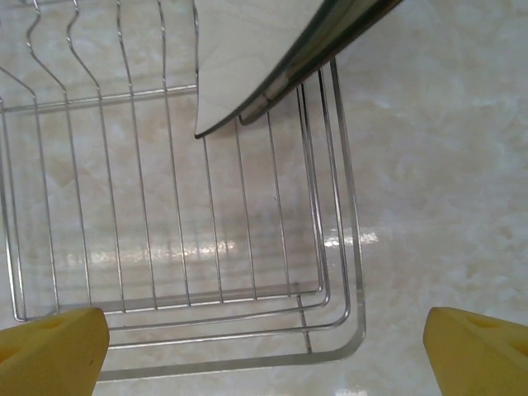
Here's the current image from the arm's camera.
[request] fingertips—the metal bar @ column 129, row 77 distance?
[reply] I estimate 30.2 centimetres.
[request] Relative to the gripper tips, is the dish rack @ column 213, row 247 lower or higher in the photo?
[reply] In the photo, the dish rack @ column 213, row 247 appears higher than the gripper tips.
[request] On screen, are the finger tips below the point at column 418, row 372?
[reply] No.
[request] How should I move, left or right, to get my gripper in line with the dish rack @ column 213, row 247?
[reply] For the dish rack @ column 213, row 247, it's left.
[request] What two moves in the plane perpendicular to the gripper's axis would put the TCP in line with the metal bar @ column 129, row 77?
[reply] The in-plane displacement from the gripper axis to the metal bar @ column 129, row 77 amounts to 13.1 centimetres left and 4.4 centimetres up.
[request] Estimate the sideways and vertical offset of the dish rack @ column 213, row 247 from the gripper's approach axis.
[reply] It's 4.8 centimetres left and 10.2 centimetres down in the gripper's frame.
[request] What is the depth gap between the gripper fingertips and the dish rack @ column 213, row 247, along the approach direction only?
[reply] Still 19.2 centimetres.
